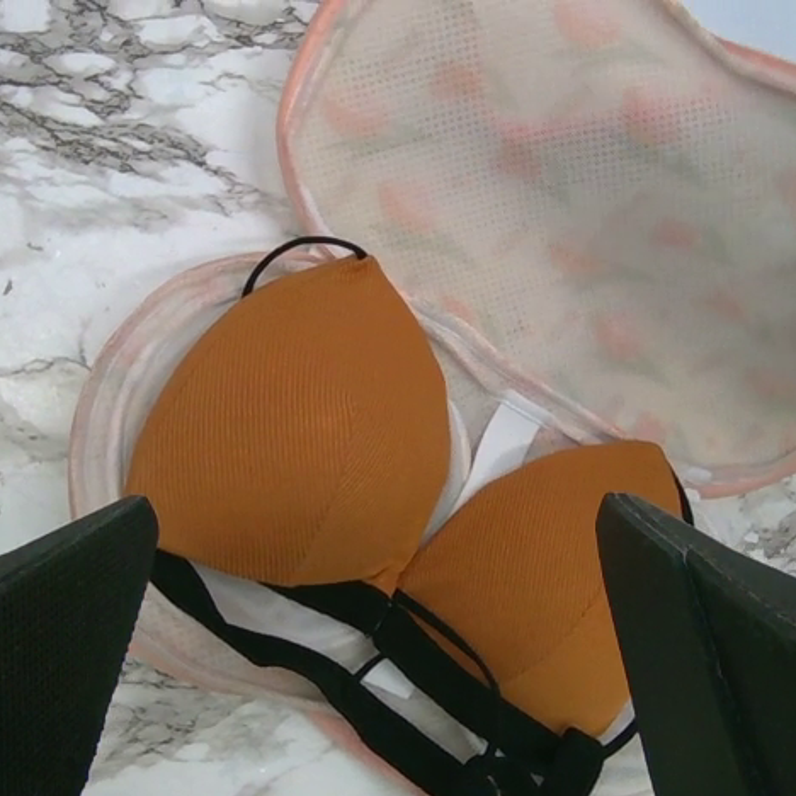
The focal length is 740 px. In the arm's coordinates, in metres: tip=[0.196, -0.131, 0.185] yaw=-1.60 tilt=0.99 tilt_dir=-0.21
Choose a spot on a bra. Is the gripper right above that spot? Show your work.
Bra: at (296, 427)
Where the gripper would land: (299, 498)
Offset right in the picture ~ -0.002 m
Offset up in the picture ~ 0.025 m
Picture right, in the arm's axes = (cos(yaw), sin(yaw)) = (cos(-1.60), sin(-1.60)) = (-0.029, -1.000)
Picture up, in the arm's axes = (-sin(yaw), cos(yaw)) = (1.000, -0.029)
Move = offset right * picture right + offset up * picture up = -0.002 * (-0.029, -1.000) + 0.025 * (1.000, -0.029) = (0.025, 0.001) m
Target = tip + move = (0.196, -0.131) + (0.025, 0.001) = (0.221, -0.130) m
Distance to move = sqrt(0.025**2 + 0.001**2) = 0.025 m
Lined up (within 0.02 m)? 0.025 >= 0.02, so no
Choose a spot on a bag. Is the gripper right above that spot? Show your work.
Bag: at (604, 221)
Where the gripper would land: (299, 498)
Offset right in the picture ~ 0.140 m
Offset up in the picture ~ 0.124 m
Picture right, in the arm's axes = (cos(yaw), sin(yaw)) = (cos(-1.60), sin(-1.60)) = (-0.029, -1.000)
Picture up, in the arm's axes = (-sin(yaw), cos(yaw)) = (1.000, -0.029)
Move = offset right * picture right + offset up * picture up = 0.140 * (-0.029, -1.000) + 0.124 * (1.000, -0.029) = (0.120, -0.144) m
Target = tip + move = (0.196, -0.131) + (0.120, -0.144) = (0.316, -0.275) m
Distance to move = sqrt(0.120**2 + (-0.144)**2) = 0.187 m
Lined up (within 0.02 m)? 0.187 >= 0.02, so no
